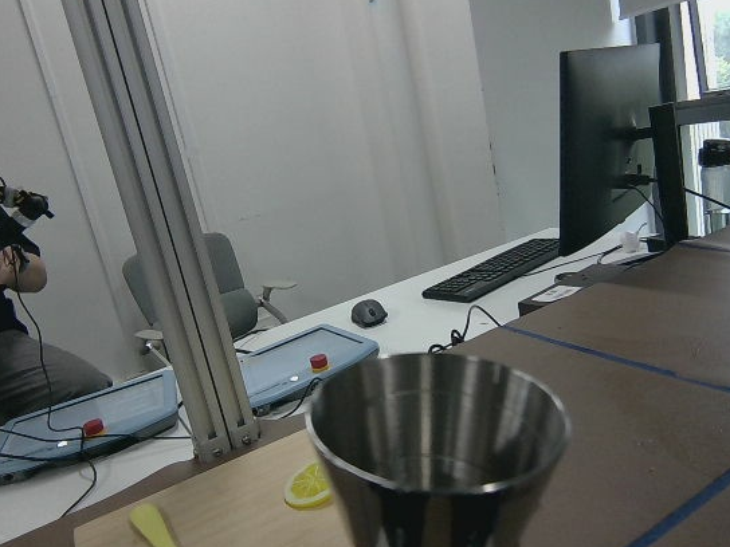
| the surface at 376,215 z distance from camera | 299.0 cm. |
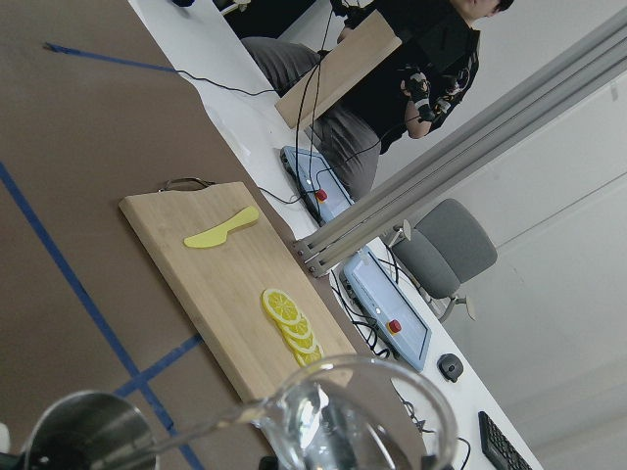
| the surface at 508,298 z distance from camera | 252.5 cm. |
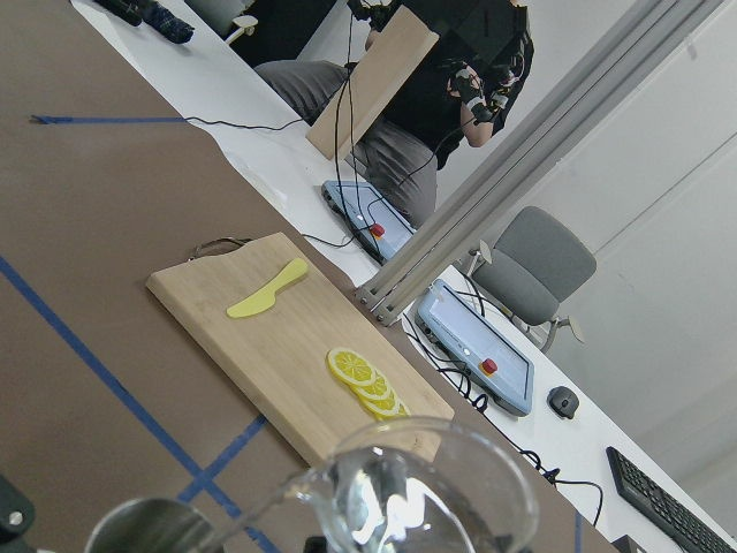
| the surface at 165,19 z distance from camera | 120.9 cm. |
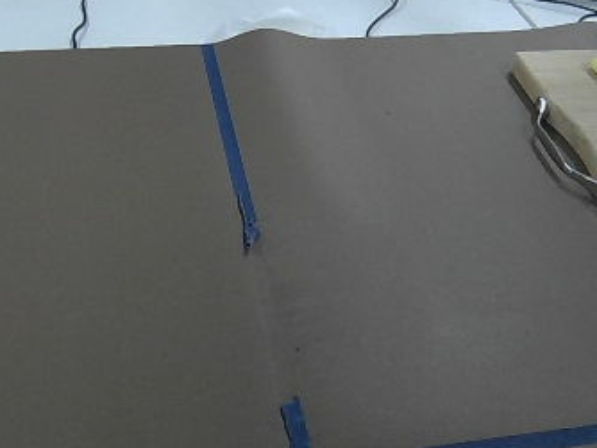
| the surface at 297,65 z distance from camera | 65.1 cm. |
